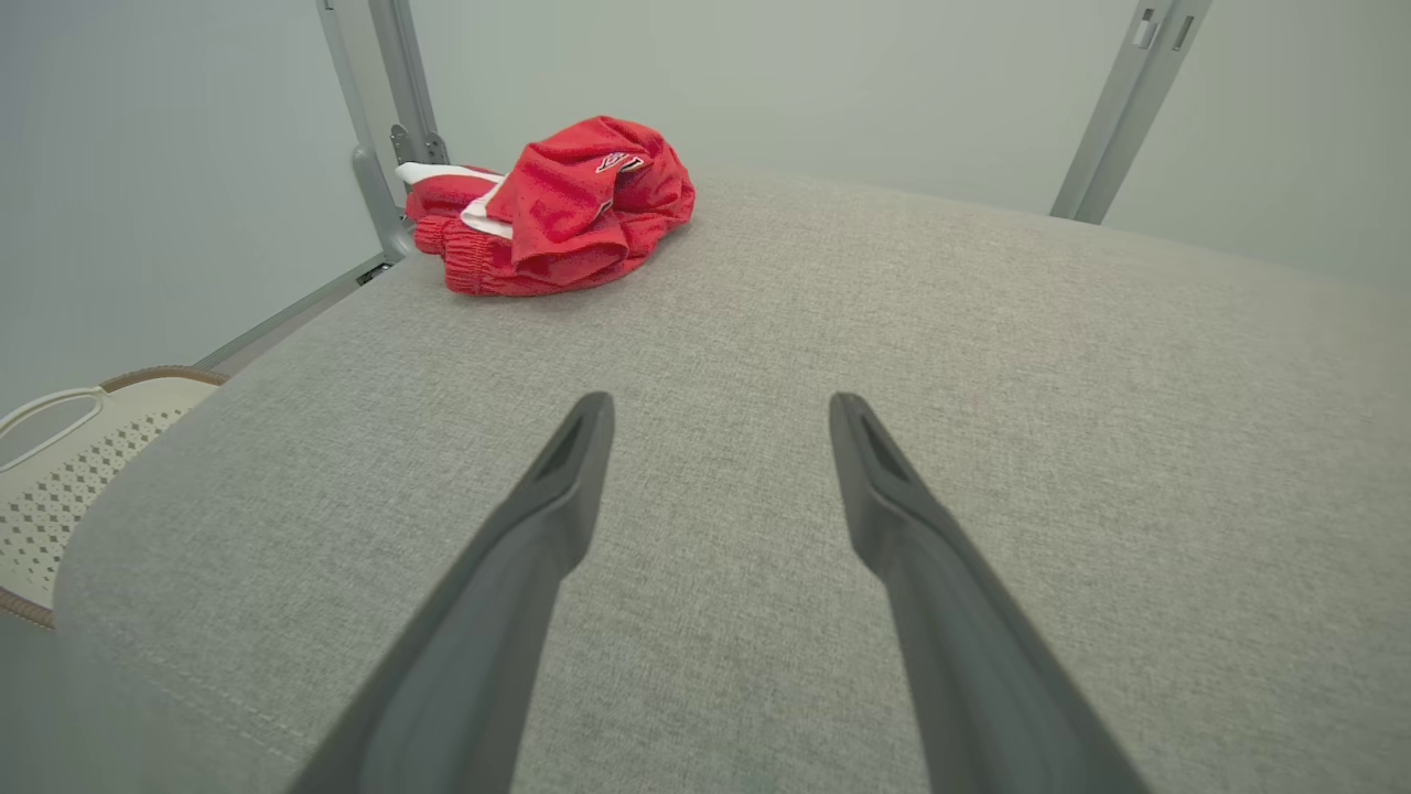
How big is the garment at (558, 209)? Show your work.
Actual size ~ 16.2 cm
Edges: (416, 245), (688, 178)
Size in pixels = sqrt((688 - 416)**2 + (245 - 178)**2) = 280 px
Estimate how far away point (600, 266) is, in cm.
28.5
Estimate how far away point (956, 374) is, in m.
0.249
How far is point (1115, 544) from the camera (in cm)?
18.7
